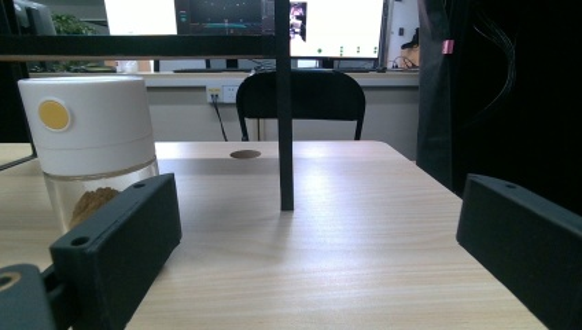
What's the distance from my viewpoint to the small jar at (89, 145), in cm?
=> 17.8
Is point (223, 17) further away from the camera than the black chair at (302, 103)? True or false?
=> True.
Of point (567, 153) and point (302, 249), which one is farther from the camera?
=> point (567, 153)
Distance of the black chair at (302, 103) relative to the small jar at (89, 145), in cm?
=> 74.4
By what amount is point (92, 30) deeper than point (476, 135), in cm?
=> 267.7
